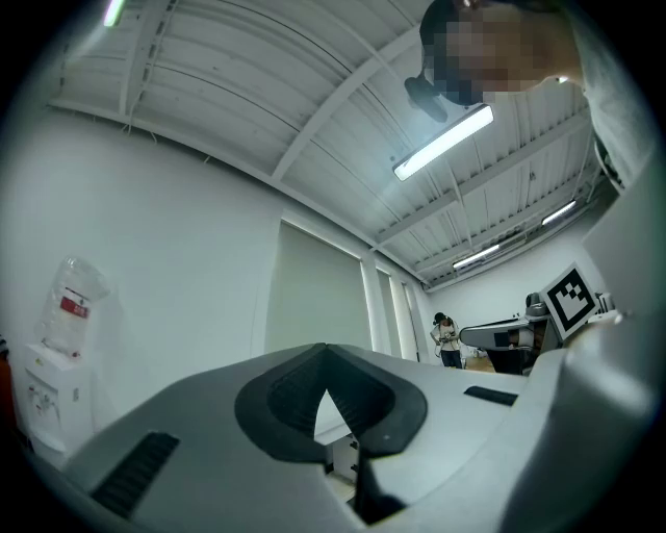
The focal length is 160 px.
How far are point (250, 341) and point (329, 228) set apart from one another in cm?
167.5

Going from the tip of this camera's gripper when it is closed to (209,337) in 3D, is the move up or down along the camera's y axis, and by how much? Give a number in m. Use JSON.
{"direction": "down", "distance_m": 0.380}

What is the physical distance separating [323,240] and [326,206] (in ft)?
1.56

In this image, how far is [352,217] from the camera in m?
2.27

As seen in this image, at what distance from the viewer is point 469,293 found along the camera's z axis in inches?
139.77

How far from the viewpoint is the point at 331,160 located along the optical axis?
1.52 m

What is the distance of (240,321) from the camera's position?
941mm

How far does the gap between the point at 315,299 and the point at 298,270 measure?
0.37 m

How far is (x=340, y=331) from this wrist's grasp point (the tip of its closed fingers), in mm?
1771

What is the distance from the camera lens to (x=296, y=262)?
169.9 cm

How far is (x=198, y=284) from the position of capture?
0.83 m

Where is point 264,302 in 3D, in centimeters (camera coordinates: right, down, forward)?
(-50.9, 27.3, 111.8)

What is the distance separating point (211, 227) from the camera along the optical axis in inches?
40.64

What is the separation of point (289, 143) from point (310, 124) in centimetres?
33.7

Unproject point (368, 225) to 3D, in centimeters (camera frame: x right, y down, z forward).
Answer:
(59.1, -66.2, 245.0)

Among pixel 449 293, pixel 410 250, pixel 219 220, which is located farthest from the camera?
pixel 449 293

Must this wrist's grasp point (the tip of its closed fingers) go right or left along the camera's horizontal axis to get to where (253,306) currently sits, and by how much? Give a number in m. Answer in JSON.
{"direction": "left", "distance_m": 0.577}

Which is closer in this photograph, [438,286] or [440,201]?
[440,201]

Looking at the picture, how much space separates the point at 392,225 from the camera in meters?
2.47

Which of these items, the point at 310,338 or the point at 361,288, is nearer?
the point at 310,338

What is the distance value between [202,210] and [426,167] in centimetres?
239.2

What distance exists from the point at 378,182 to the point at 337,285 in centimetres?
141.4

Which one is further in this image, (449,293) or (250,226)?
(449,293)

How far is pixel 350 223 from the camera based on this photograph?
7.146ft

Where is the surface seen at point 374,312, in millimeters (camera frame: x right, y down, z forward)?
(612, 681, 2201)

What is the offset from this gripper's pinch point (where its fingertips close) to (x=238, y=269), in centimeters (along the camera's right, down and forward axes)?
(-70.9, -3.3, 96.9)

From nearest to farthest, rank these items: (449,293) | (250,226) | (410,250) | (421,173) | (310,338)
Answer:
(250,226) < (310,338) < (421,173) < (410,250) < (449,293)
